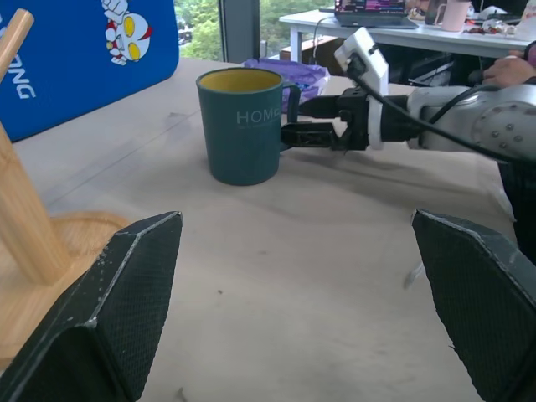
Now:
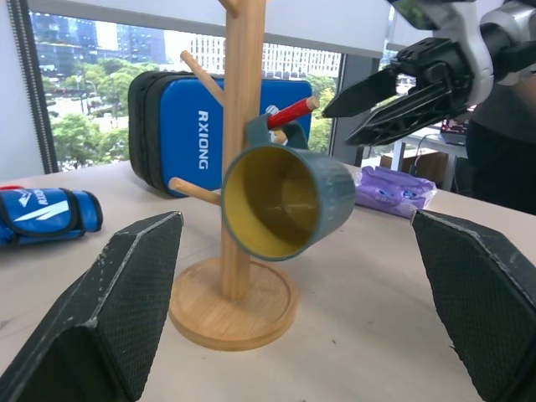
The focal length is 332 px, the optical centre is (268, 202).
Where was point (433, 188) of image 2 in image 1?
[325, 74]
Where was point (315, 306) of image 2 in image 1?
[188, 253]
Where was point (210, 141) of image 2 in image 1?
[24, 56]
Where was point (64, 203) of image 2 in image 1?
out of view
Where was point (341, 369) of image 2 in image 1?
[220, 336]
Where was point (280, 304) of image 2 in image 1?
hidden
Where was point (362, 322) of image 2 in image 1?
[249, 260]
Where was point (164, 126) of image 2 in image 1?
out of view
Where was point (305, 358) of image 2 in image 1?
[172, 335]
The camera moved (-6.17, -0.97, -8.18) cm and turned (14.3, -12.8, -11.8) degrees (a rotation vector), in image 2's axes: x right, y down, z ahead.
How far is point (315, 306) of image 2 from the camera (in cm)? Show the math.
Match in image 1: (188, 253)
Lens distortion: small
With the camera's turn undone = (188, 253) rotated by (-14.3, 12.8, 11.8) degrees = (243, 329)
Disparity in x = 243 − 315 = -72 px
Pixels from centre = 243 − 268 = -25 px
Depth = (focal length × move right − pixels from centre × move ahead) / disparity = (332 × (-6.17) − (-25) × (-8.18)) / (-72) = (-2048.44 − 204.5) / (-72) = -2252.94 / (-72) = 31.3 cm
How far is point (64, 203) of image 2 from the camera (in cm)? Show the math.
Match in image 1: out of view, so can't triangulate
Depth by eye ≈ 38.4 cm
